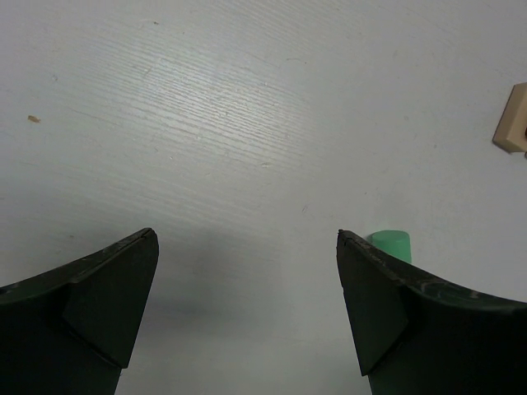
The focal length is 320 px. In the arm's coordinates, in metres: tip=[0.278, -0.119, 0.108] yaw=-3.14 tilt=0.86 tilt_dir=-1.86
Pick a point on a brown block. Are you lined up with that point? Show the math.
Brown block: pixel (509, 136)
Where the gripper would land if it went straight down: (209, 214)
Error right in the picture: about 0.276 m
Error up in the picture: about 0.067 m
Picture right, in the arm's axes = (cos(yaw), sin(yaw)) = (cos(-3.14), sin(-3.14)) = (-1.000, -0.002)
Picture up, in the arm's axes = (-sin(yaw), cos(yaw)) = (0.002, -1.000)
Move = error right * picture right + error up * picture up = 0.276 * (-1.000, -0.002) + 0.067 * (0.002, -1.000) = (-0.276, -0.068) m
Target = tip + move = (0.278, -0.119) + (-0.276, -0.068) = (0.002, -0.187) m
Distance to move = sqrt((-0.276)^2 + (-0.068)^2) = 0.284 m
Lined up (within 0.02 m)? 0.284 >= 0.02, so no
